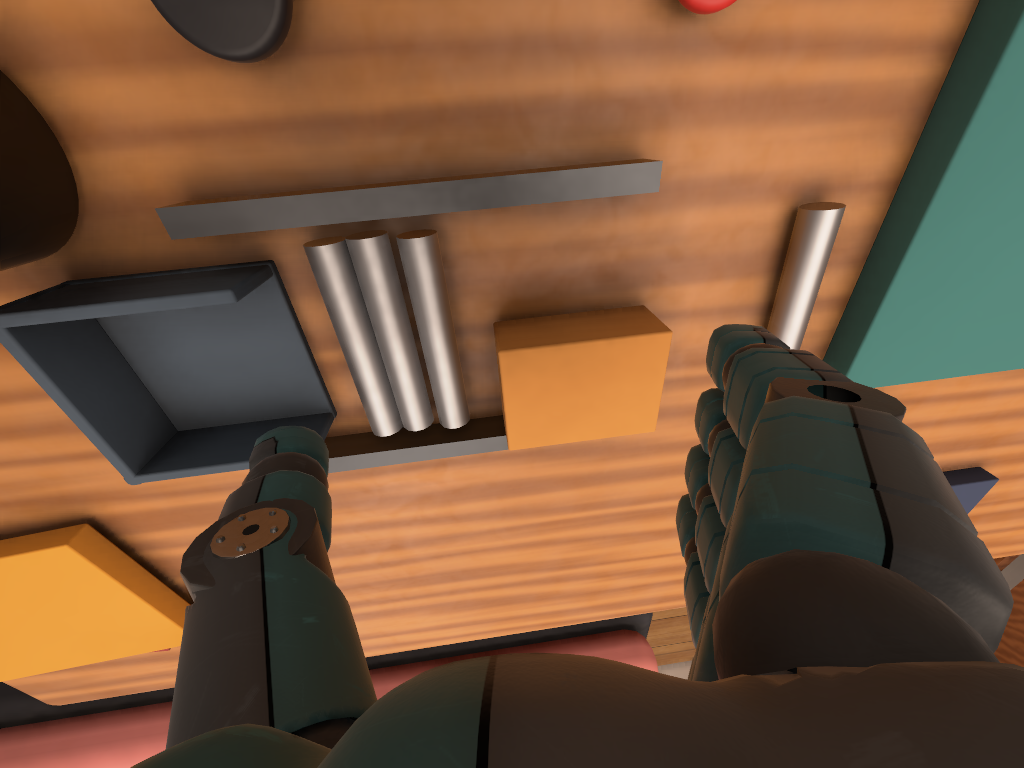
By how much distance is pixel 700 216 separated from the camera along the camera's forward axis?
10.49 inches

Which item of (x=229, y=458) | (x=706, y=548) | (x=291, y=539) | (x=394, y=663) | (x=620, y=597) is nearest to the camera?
(x=291, y=539)

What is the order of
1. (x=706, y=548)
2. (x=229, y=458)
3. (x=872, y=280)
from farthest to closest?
(x=872, y=280), (x=229, y=458), (x=706, y=548)

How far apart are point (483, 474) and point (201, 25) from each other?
0.345 metres

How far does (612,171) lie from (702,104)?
0.076 meters

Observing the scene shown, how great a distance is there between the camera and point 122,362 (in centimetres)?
26.4

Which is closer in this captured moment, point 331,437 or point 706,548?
point 706,548

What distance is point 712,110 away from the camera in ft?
0.763

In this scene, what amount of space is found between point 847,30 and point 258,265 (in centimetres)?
37.9

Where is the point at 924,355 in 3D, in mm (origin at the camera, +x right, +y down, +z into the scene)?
(350, -24, 322)

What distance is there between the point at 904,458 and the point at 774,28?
0.276 m

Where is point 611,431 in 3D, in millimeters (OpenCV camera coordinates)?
(79, 38, 300)

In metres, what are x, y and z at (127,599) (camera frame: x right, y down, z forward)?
(-0.380, 0.213, 0.375)

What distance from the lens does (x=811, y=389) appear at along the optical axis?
0.095m

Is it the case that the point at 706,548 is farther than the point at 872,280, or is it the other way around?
the point at 872,280

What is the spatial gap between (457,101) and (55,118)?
0.698 feet

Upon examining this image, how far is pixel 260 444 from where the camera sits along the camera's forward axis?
155 mm

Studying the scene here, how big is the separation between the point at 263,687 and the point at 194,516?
0.407m

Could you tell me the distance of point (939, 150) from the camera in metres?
0.243

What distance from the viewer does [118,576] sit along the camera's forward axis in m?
0.363

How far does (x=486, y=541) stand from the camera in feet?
1.445

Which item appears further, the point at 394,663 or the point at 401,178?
the point at 394,663

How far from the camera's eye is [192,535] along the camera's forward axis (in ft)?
1.253
